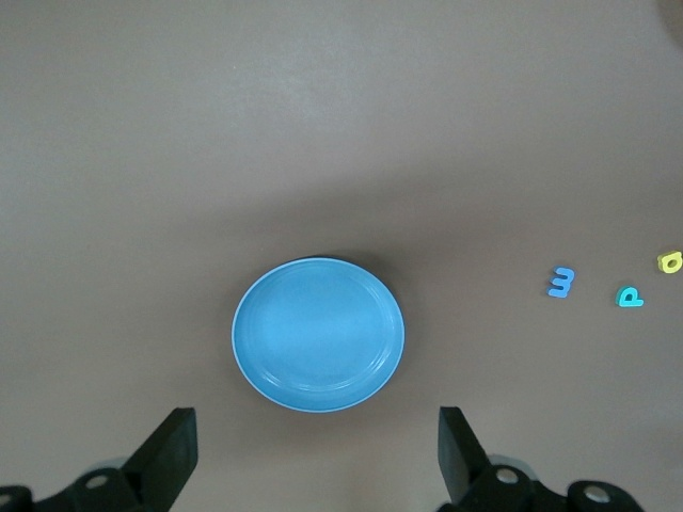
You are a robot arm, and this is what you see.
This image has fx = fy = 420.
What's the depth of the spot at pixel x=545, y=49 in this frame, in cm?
The depth is 42.2 centimeters.

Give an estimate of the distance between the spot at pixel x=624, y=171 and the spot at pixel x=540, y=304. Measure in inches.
Roughly 7.0 inches in a straight line.

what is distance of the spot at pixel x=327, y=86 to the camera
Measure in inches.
16.6 inches from the camera.

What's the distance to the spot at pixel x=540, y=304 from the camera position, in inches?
That's 19.8 inches.

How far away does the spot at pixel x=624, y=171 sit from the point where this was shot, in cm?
I'd say 46.2 centimeters.

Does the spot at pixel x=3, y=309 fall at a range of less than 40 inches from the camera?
yes

